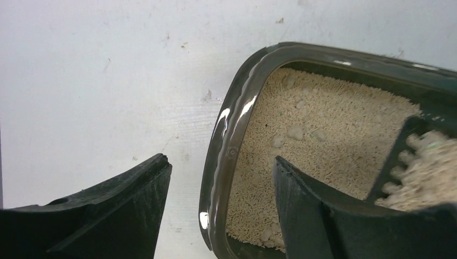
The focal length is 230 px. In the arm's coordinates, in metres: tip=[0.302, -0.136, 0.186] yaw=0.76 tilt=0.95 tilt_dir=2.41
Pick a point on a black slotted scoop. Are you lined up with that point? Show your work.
Black slotted scoop: at (417, 126)
Going straight down, the gripper lands at: (228, 155)
Gap right in the image ~ 0.222 m
Gap up in the image ~ 0.033 m
Image right, in the arm's axes = (cos(yaw), sin(yaw)) = (cos(0.76), sin(0.76)) = (0.725, 0.689)
Image up, in the arm's axes = (-sin(yaw), cos(yaw)) = (-0.689, 0.725)
Move = gap right * image right + gap up * image up = 0.222 * (0.725, 0.689) + 0.033 * (-0.689, 0.725) = (0.138, 0.177) m
New position = tip + move = (0.302, -0.136) + (0.138, 0.177) = (0.440, 0.041) m
Length of the move = sqrt(0.138**2 + 0.177**2) = 0.224 m
Lined up (within 0.02 m)? 0.224 >= 0.02, so no
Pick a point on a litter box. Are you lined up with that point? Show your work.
Litter box: at (422, 83)
Going straight down, the gripper lands at: (228, 155)
Gap right in the image ~ 0.177 m
Gap up in the image ~ 0.067 m
Image right, in the arm's axes = (cos(yaw), sin(yaw)) = (cos(0.76), sin(0.76)) = (0.725, 0.689)
Image up, in the arm's axes = (-sin(yaw), cos(yaw)) = (-0.689, 0.725)
Move = gap right * image right + gap up * image up = 0.177 * (0.725, 0.689) + 0.067 * (-0.689, 0.725) = (0.082, 0.171) m
New position = tip + move = (0.302, -0.136) + (0.082, 0.171) = (0.384, 0.035) m
Length of the move = sqrt(0.082**2 + 0.171**2) = 0.190 m
Lined up (within 0.02 m)? 0.190 >= 0.02, so no
